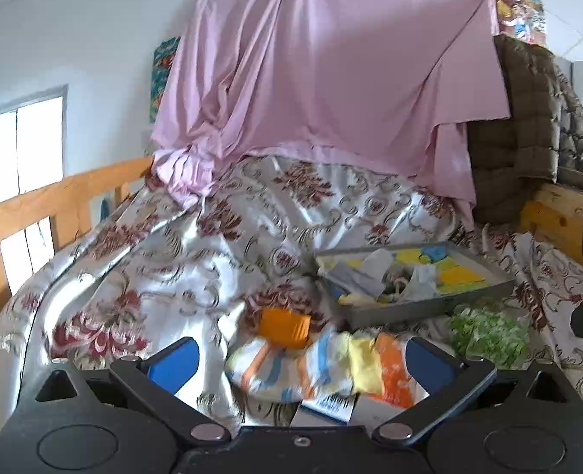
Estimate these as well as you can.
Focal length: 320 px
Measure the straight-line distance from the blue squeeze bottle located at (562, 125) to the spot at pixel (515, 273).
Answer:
I can't see the blue squeeze bottle here.
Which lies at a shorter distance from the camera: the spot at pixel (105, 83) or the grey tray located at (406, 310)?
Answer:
The grey tray located at (406, 310).
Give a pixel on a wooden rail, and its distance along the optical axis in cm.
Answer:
(33, 216), 38.7 cm
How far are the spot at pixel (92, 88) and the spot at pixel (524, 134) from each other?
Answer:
168.2 cm.
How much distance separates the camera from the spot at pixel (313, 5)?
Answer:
102.9 cm.
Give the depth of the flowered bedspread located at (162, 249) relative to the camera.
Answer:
51.5 cm.
